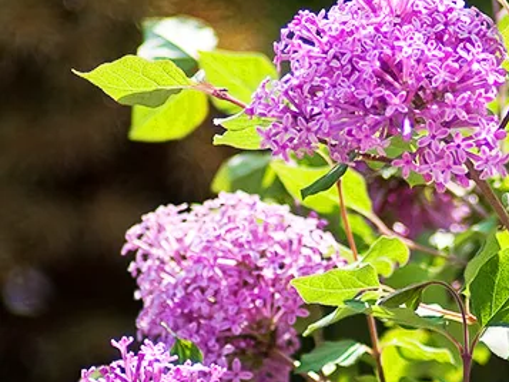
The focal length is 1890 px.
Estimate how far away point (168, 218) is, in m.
0.723
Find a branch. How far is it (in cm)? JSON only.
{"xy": [368, 319], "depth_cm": 67.0}
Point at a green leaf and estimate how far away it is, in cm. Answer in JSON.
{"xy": [139, 80], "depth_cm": 61.8}
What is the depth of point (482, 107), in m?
0.556
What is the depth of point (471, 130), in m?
0.572
